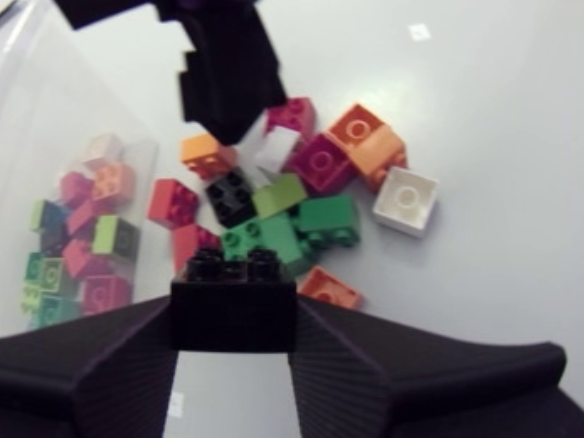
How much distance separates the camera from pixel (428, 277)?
About 22 centimetres.
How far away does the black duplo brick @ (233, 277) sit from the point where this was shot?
10 centimetres or so.
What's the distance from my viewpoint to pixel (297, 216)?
Estimated at 23 centimetres.
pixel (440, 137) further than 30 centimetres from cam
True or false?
false
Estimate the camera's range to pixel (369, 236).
Its depth is about 24 centimetres.
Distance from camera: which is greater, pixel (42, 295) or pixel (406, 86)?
The farther one is pixel (406, 86).
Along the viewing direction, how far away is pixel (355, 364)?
Its depth is about 6 centimetres.
